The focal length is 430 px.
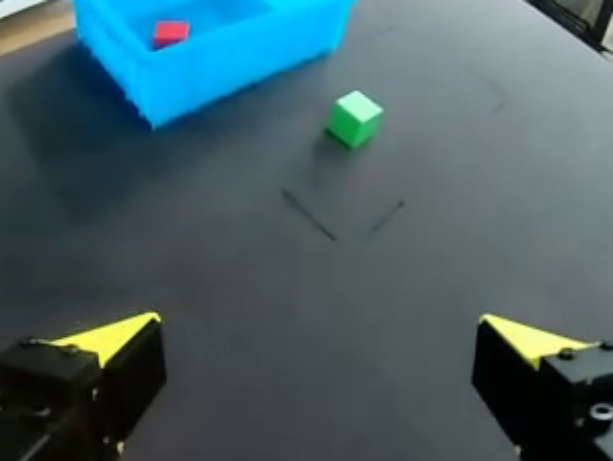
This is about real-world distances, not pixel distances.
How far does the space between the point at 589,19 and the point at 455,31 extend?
118.2 cm

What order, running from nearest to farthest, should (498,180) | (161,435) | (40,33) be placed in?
1. (161,435)
2. (498,180)
3. (40,33)

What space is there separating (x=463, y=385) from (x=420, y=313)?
56 millimetres

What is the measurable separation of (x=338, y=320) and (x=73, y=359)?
0.20 metres

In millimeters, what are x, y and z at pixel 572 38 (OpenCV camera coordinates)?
(491, -335, 625)

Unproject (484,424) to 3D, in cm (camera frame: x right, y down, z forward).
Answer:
(10.8, 12.5, 23.6)

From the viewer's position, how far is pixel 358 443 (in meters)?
0.22

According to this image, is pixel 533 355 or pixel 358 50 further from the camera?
pixel 358 50

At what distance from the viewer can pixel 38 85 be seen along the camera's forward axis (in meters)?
0.31

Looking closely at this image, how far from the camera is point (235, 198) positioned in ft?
0.96

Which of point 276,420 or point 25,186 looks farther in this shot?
point 25,186

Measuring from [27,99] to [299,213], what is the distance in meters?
0.25

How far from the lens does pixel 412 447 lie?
22.3 cm

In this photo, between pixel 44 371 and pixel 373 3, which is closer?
pixel 44 371

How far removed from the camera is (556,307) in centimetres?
29.3

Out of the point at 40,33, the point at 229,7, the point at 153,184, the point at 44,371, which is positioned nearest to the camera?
the point at 44,371

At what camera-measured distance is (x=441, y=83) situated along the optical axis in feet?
1.40

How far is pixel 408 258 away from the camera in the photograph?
296 millimetres

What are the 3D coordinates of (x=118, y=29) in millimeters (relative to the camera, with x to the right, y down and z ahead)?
(-136, -137, 262)

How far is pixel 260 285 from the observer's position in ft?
0.86

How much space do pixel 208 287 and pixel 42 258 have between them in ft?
0.36

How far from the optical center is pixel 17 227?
24.4cm

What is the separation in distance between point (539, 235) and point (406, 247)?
131 millimetres
